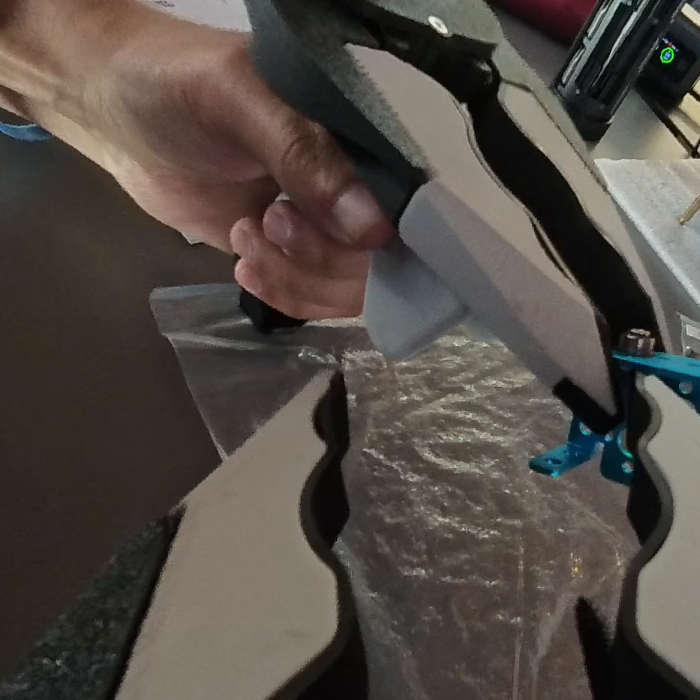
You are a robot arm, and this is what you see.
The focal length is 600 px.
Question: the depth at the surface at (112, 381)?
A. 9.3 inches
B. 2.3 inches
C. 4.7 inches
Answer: A

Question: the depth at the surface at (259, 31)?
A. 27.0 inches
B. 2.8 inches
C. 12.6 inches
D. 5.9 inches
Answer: D

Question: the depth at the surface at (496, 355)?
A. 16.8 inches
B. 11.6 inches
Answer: B

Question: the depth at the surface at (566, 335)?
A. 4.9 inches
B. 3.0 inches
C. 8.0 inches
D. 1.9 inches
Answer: A

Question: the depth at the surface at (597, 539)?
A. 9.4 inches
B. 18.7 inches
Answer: A

